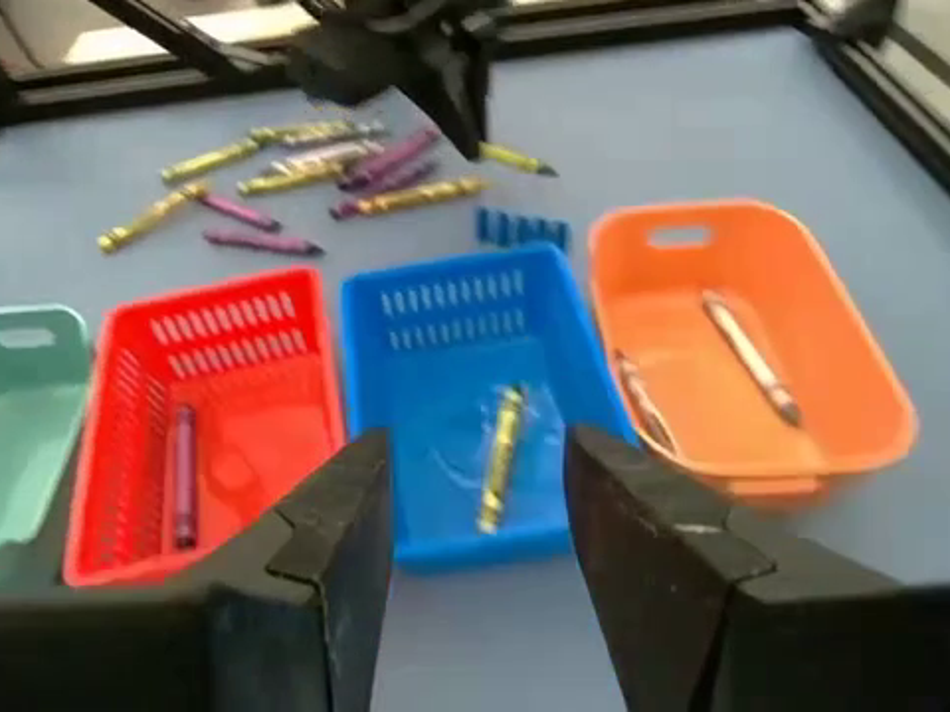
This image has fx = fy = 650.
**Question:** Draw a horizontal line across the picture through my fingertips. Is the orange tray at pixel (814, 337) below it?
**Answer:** nope

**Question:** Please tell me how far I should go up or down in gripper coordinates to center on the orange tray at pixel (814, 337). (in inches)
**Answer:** down: 1.6

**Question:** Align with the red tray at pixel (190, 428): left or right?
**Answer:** left

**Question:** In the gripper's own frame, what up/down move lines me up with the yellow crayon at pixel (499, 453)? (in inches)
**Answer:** down: 3.8

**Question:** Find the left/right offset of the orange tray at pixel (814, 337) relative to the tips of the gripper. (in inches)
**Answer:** right: 6.9

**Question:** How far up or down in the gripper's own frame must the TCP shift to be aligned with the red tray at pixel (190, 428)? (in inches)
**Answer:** down: 3.9

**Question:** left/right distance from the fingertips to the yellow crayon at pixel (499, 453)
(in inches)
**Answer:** right: 1.1

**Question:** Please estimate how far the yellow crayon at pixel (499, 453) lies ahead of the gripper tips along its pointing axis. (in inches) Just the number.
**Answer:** 7.0

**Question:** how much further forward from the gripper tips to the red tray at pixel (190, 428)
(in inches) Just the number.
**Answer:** 8.2

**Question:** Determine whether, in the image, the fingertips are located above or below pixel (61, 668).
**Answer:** above

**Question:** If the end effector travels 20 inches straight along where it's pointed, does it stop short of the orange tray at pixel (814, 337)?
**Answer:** nope

